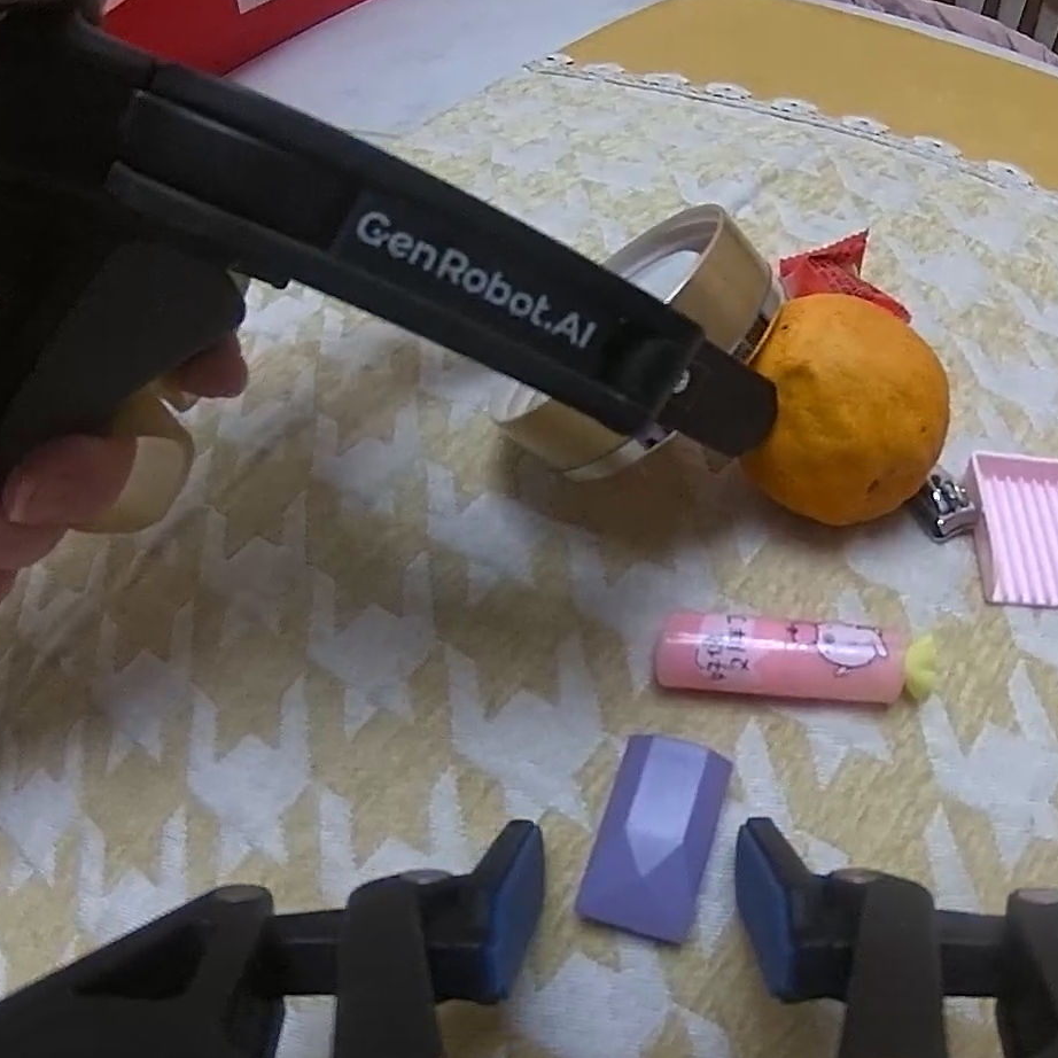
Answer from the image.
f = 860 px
To carry something from the orange at (863,389) over to the pink tube, which direction in the camera image does the arm travel, right or left?
A. left
B. right
Answer: A
Laying a cloth over one half of the frame, left or right, which half leaves the pink tube covered?
A. left
B. right
Answer: B
If the camera were level and pointing due south, would the orange at (863,389) be toward the east or west?
A. east
B. west
Answer: B
